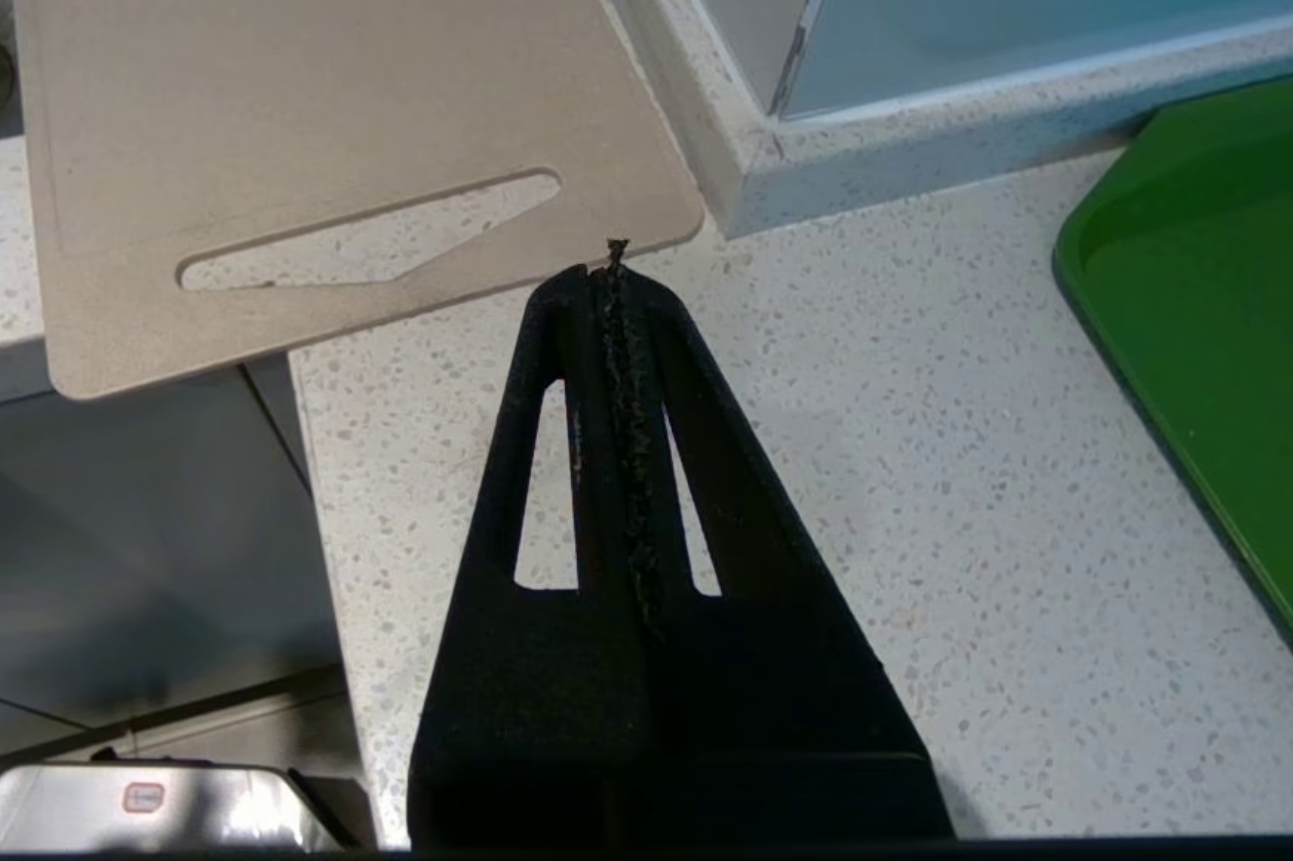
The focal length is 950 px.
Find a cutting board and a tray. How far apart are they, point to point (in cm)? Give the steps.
Cutting board: at (298, 62), depth ≈ 40.4 cm
Tray: at (1292, 362), depth ≈ 34.3 cm
Gap in the image plane ≈ 39.7 cm
Depth gap = 40.4 - 34.3 = 6.1 cm
Distance = √(gap in the image plane² + depth gap²) = √(39.7² + 6.1²) = 40.2 cm
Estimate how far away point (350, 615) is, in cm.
29.9
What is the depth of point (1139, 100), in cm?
35.7
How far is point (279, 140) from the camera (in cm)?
38.5
